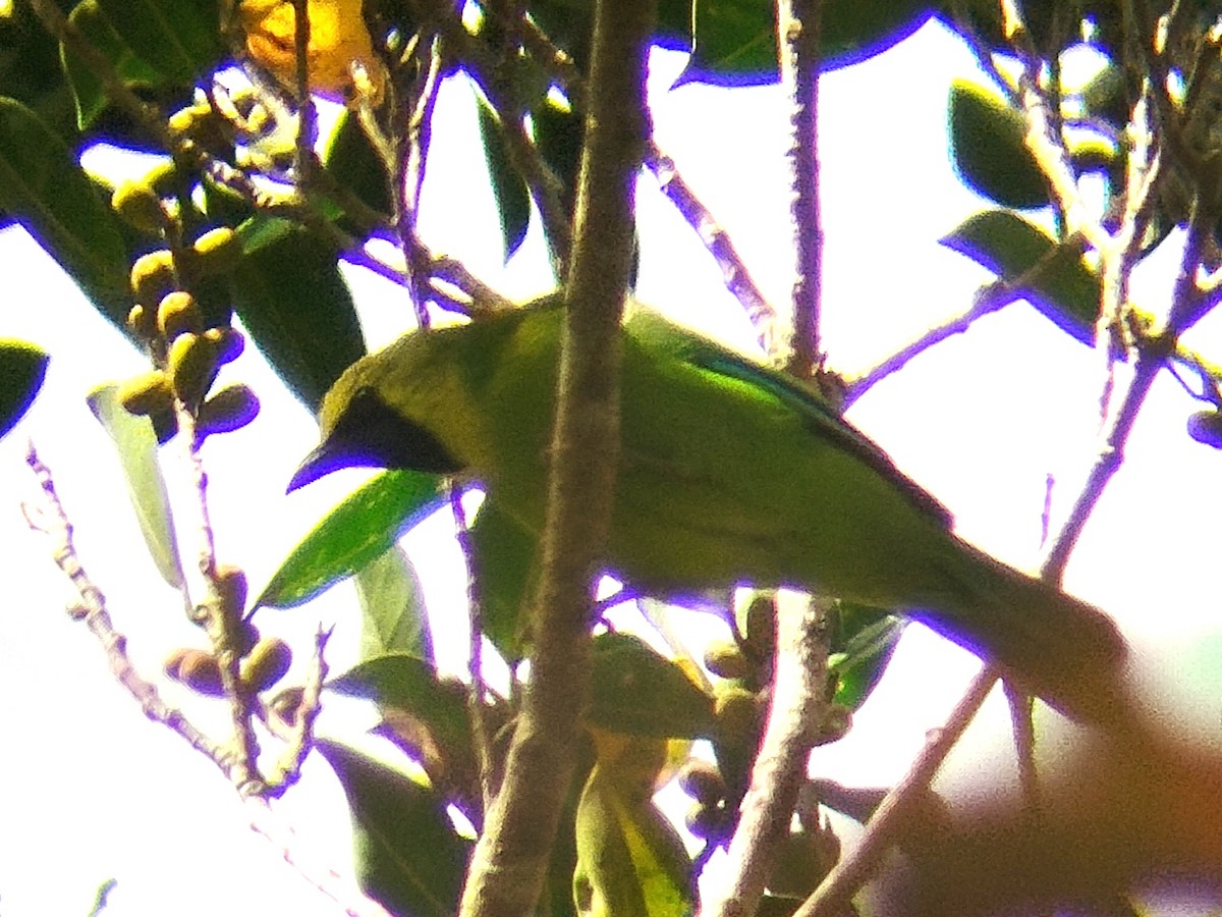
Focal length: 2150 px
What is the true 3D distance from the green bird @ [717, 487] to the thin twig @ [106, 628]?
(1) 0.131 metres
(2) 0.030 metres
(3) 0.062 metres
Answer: 1
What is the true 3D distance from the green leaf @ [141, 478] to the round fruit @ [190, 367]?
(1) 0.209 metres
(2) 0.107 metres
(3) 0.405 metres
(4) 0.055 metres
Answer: 4
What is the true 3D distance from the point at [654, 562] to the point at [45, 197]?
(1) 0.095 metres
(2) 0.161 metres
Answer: 2
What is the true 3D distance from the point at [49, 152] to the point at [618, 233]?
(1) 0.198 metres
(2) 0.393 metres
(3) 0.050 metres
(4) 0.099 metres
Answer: 1
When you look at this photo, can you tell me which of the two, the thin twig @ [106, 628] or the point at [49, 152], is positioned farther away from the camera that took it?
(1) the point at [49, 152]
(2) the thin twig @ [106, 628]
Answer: 1
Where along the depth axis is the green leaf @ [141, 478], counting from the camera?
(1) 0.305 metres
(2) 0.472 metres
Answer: 2
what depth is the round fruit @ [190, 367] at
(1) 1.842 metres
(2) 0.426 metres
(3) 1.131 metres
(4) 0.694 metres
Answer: 2
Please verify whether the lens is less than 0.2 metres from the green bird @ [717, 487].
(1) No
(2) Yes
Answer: 1
